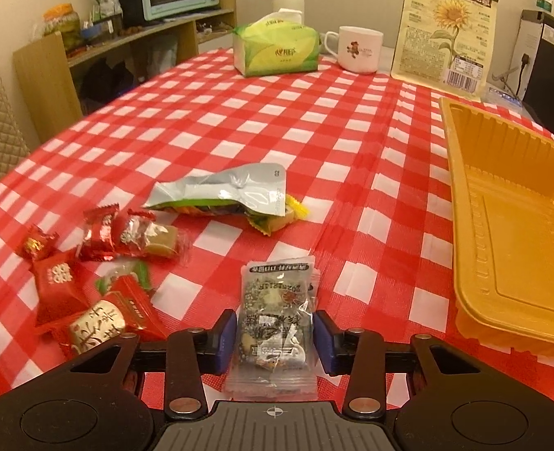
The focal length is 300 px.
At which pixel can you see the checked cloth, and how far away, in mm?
[234, 124], 354 mm

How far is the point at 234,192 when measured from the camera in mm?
217

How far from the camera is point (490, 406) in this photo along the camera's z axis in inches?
1.80

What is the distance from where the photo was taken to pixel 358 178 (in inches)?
10.59

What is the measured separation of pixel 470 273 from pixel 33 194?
0.409 metres

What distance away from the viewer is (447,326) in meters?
0.169

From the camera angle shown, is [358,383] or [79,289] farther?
[79,289]

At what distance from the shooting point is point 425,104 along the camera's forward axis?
423mm

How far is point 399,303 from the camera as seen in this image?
0.599 feet

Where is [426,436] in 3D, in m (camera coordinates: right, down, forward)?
(0.028, 0.039, 0.042)

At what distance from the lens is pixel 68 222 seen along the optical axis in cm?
23.5

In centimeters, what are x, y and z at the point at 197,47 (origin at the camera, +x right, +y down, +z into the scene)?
(-32.2, -73.8, 108.7)

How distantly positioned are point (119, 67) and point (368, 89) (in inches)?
43.47

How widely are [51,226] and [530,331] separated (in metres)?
0.357

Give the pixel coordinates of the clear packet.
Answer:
[275,325]

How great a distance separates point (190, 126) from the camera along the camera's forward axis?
351mm

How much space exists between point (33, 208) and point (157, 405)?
0.854 ft

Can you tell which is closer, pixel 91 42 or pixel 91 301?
pixel 91 301

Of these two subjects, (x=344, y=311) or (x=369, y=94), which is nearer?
(x=344, y=311)

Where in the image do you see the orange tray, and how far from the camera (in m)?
(521,222), 0.237 m
